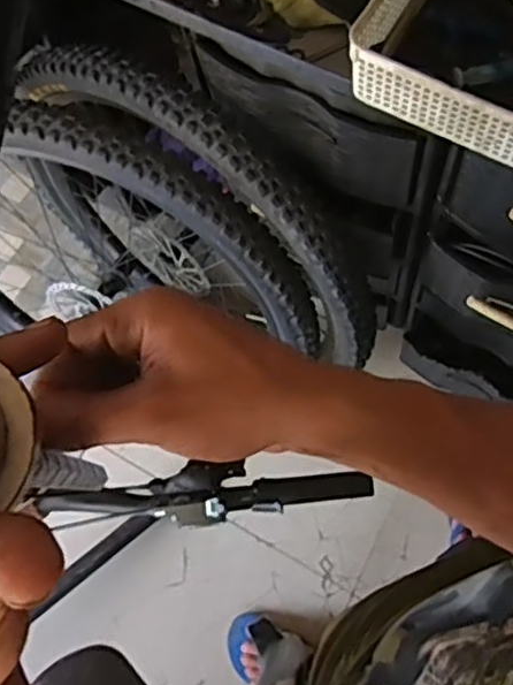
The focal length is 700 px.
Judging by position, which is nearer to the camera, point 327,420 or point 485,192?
point 327,420

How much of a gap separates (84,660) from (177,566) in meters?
0.95

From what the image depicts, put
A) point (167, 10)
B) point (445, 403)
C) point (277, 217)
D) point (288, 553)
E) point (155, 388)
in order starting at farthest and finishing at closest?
point (288, 553) > point (277, 217) > point (167, 10) > point (445, 403) > point (155, 388)

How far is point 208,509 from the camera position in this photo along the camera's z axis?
2.619 ft

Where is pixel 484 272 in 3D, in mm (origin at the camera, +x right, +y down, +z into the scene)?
(298, -91, 886)

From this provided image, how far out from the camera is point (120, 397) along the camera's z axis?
0.32 meters

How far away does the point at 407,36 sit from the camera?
0.67m

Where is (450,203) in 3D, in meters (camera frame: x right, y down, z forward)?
(0.253, -0.181, 0.879)

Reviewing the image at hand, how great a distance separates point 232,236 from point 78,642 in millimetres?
812

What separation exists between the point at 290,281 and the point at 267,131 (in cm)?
22.0

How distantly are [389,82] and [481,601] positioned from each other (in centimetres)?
44.3

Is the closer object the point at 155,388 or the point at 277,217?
the point at 155,388

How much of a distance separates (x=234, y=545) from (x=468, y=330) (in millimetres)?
609

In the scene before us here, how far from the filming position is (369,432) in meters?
0.34

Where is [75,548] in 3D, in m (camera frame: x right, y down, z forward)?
(-0.197, 0.222, 0.860)

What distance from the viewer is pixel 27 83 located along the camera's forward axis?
1.03 metres

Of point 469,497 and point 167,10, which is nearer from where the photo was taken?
point 469,497

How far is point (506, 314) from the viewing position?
3.084 ft

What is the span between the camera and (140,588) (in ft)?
4.64

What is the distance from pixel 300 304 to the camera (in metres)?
1.04

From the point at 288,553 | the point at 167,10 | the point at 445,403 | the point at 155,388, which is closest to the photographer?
the point at 155,388

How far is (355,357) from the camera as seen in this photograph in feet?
3.57

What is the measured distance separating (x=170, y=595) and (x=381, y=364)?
588 millimetres
